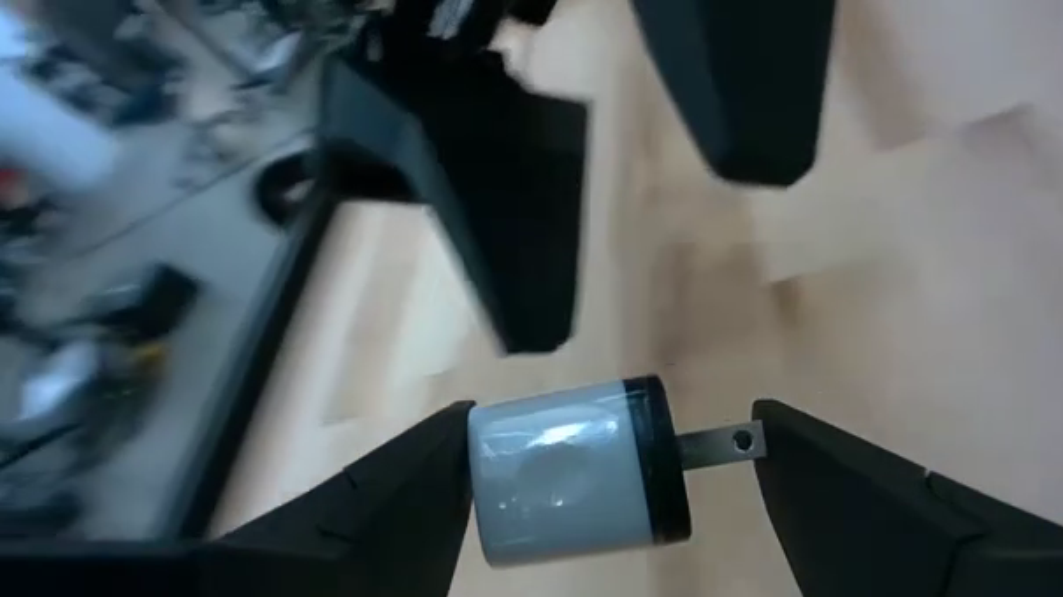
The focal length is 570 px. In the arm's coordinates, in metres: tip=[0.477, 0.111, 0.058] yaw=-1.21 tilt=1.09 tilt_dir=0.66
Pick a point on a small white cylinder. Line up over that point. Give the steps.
Small white cylinder: at (563, 473)
Spot straight below the gripper: (619, 420)
Gap right in the image ≈ -0.004 m
Gap up in the image ≈ -0.016 m
Image right, in the arm's axes = (cos(yaw), sin(yaw)) = (cos(-1.21), sin(-1.21)) = (0.353, -0.936)
Image up, in the arm's axes = (-sin(yaw), cos(yaw)) = (0.936, 0.353)
Move = gap right × image right + gap up × image up = -0.004 × (0.353, -0.936) + (-0.016) × (0.936, 0.353) = (-0.016, -0.002) m
New position = tip + move = (0.477, 0.111) + (-0.016, -0.002) = (0.461, 0.109) m
Length of the move = √((-0.016)² + (-0.002)²) = 0.016 m
Lined up before moving (within 0.02 m)? 0.016 < 0.02, so yes
